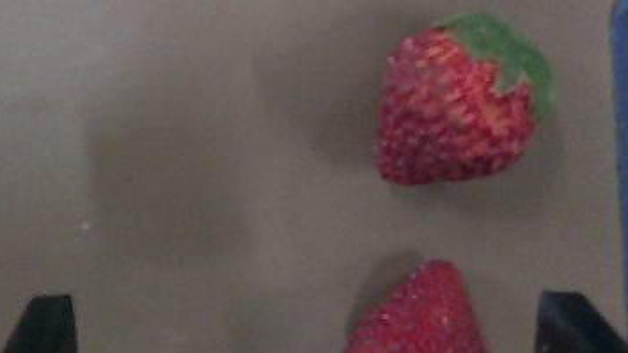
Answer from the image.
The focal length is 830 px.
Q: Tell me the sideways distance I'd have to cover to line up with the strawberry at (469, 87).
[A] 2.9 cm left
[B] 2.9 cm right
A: [B] 2.9 cm right
